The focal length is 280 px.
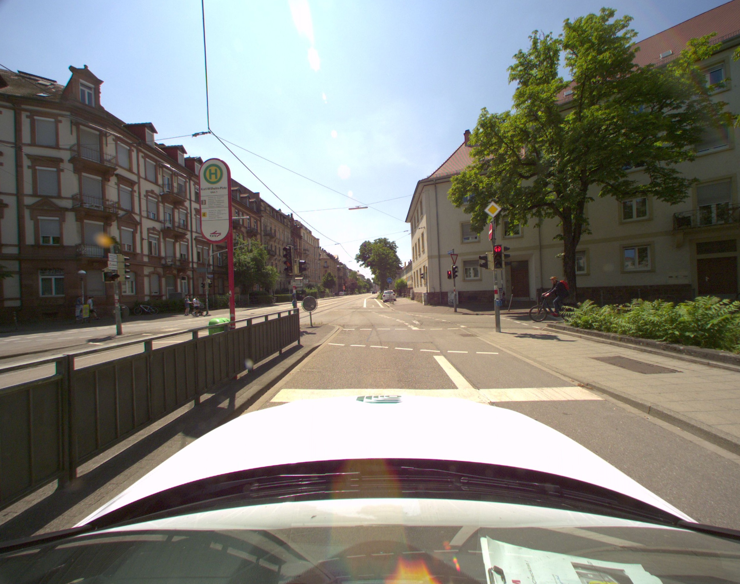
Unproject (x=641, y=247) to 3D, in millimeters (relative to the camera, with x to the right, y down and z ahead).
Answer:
(16111, -2578, 16722)

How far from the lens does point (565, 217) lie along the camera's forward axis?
1565 centimetres

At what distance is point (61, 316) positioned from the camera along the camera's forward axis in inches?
802

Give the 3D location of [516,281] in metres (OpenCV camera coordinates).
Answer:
(10.85, -0.66, 21.25)

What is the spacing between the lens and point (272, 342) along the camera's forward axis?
5.94 meters

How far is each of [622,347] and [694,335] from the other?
1190 millimetres

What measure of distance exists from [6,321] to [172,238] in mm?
13426

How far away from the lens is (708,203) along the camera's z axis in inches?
591

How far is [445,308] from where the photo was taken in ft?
66.2

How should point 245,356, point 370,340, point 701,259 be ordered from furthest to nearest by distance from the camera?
point 701,259
point 370,340
point 245,356

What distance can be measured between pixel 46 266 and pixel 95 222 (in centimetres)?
437

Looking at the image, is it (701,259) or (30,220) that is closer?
(701,259)

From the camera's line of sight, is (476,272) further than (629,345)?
Yes

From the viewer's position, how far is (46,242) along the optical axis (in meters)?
20.6

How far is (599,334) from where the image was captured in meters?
7.34

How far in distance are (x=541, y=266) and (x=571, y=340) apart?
14.1m

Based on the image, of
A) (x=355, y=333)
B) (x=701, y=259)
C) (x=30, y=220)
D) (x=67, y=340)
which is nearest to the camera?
(x=355, y=333)

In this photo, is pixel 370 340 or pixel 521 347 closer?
pixel 521 347

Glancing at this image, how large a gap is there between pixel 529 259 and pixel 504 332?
530 inches

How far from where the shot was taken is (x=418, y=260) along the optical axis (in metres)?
29.2

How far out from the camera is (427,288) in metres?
23.6

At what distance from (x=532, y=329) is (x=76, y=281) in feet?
99.2

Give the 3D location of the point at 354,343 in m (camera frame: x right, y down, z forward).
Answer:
(-0.62, 1.57, 8.35)
